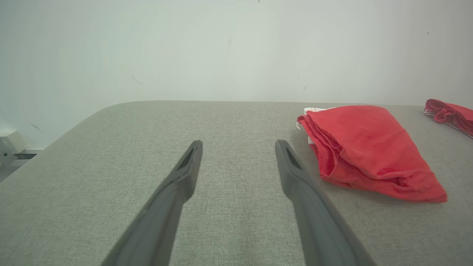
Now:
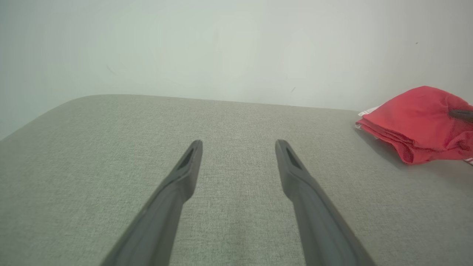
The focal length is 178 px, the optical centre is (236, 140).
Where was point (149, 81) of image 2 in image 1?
[170, 88]
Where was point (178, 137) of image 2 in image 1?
[203, 134]
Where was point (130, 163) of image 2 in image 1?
[165, 155]
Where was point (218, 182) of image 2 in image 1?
[242, 169]
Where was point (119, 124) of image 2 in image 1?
[151, 125]
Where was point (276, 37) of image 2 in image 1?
[286, 38]
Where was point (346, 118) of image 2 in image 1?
hidden
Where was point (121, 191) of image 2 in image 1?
[161, 178]
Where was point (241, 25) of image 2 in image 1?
[252, 30]
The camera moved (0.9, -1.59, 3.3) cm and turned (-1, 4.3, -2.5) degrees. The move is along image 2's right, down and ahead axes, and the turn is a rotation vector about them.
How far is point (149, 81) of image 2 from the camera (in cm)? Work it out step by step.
In image 1: (170, 88)
Lens distortion: small
Corrected for the turn = (170, 88) rotated by (1, -4.3, 2.5) degrees = (156, 80)
Disparity in x = 156 - 149 = 7 px, too small to triangulate
Depth ≈ 55.6 cm
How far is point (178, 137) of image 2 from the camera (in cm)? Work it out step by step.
In image 1: (203, 134)
Lens distortion: small
Corrected for the turn = (203, 134) rotated by (1, -4.3, 2.5) degrees = (189, 129)
Disparity in x = 189 - 178 = 11 px
Pixels from centre = 189 - 236 = -47 px
Depth = (focal length · move right - pixels from centre · move ahead) / disparity = (178 · 0.9 - (-47) · 3.3) / 11 = (160.2 - (-155.1)) / 11 = 315.3 / 11 = 28.7 cm
